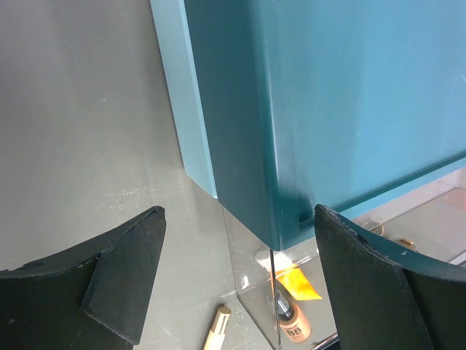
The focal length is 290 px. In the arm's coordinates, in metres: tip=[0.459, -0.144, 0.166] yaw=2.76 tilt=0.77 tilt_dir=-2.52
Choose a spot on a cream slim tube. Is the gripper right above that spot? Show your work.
Cream slim tube: pixel (215, 337)
Going straight down, the gripper lands at: (171, 164)
Offset right in the picture ≈ 0.039 m
Offset up in the picture ≈ -0.219 m
Picture right, in the arm's axes = (cos(yaw), sin(yaw)) = (cos(2.76), sin(2.76)) = (-0.928, 0.372)
Picture up, in the arm's axes = (-sin(yaw), cos(yaw)) = (-0.372, -0.928)
Move = offset right * picture right + offset up * picture up = 0.039 * (-0.928, 0.372) + (-0.219) * (-0.372, -0.928) = (0.045, 0.218) m
Target = tip + move = (0.459, -0.144) + (0.045, 0.218) = (0.504, 0.074) m
Length of the move = sqrt(0.045^2 + 0.218^2) = 0.223 m
Lined up (within 0.02 m)? 0.223 >= 0.02, so no
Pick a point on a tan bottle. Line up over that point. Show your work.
Tan bottle: pixel (295, 324)
Going straight down, the gripper lands at: (171, 164)
Offset right in the picture ≈ 0.145 m
Offset up in the picture ≈ -0.228 m
Picture right, in the arm's axes = (cos(yaw), sin(yaw)) = (cos(2.76), sin(2.76)) = (-0.928, 0.372)
Picture up, in the arm's axes = (-sin(yaw), cos(yaw)) = (-0.372, -0.928)
Move = offset right * picture right + offset up * picture up = 0.145 * (-0.928, 0.372) + (-0.228) * (-0.372, -0.928) = (-0.050, 0.266) m
Target = tip + move = (0.459, -0.144) + (-0.050, 0.266) = (0.409, 0.122) m
Length of the move = sqrt((-0.050)^2 + 0.266^2) = 0.271 m
Lined up before the move (within 0.02 m)? 0.271 >= 0.02, so no
